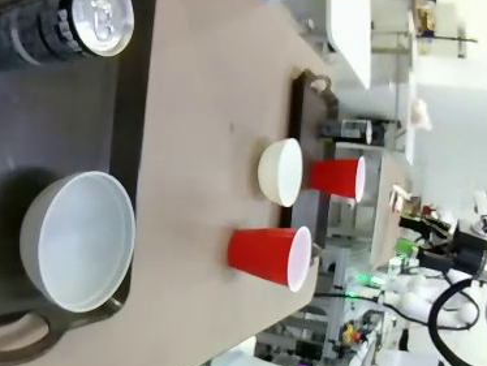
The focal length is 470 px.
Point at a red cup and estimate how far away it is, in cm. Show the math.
Position in the image: (268, 254)
Opposite edges: (228, 259), (309, 259)
Span in the image = 309 − 228 = 81 px
Real span ≈ 12.8 cm
Distance from the camera = focal length × real span ÷ span in the image = 470 × 12.8 ÷ 81 = 74.3 cm
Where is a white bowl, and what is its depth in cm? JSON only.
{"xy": [77, 231], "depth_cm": 40.8}
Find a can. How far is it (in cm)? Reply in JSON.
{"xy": [74, 20], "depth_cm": 23.8}
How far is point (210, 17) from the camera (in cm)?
57.9
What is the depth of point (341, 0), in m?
1.20
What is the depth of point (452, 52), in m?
3.86
